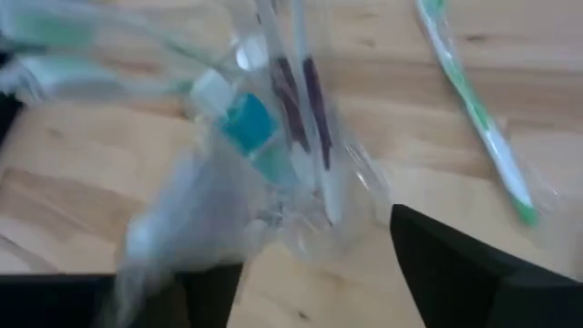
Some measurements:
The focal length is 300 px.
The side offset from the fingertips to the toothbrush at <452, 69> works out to 4 inches right.
